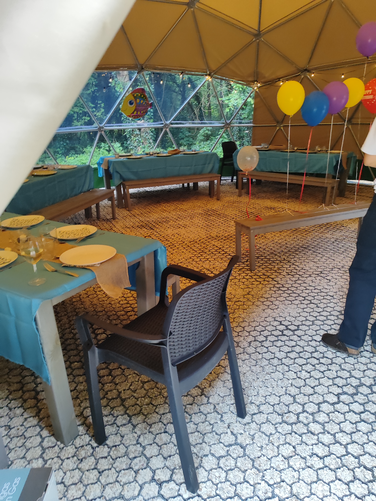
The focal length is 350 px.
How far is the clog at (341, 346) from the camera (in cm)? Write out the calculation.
Edges: (322, 335), (358, 354)
True size: about 26.7 cm
Apparent size = sqrt((358 - 322)^2 + (354 - 335)^2) = 41 px
Depth = focal length * true size / apparent size = 350 * 26.7 / 41 = 227.9 cm
